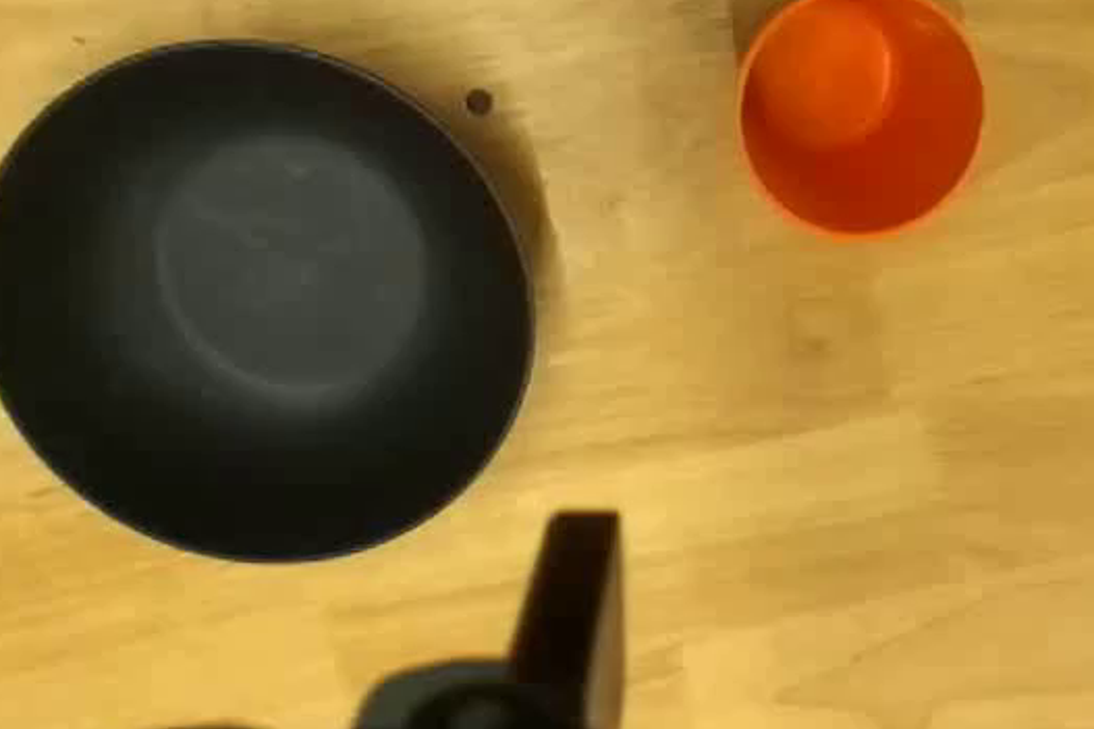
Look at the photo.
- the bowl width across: 170 mm
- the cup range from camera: 519 mm
